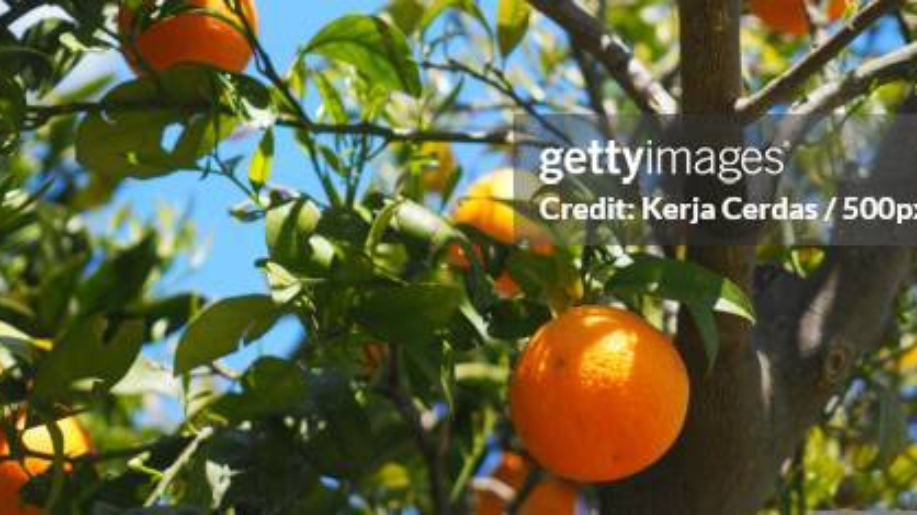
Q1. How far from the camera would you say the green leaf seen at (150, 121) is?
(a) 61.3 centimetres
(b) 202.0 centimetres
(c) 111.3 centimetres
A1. c

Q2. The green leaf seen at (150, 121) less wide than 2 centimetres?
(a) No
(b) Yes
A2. a

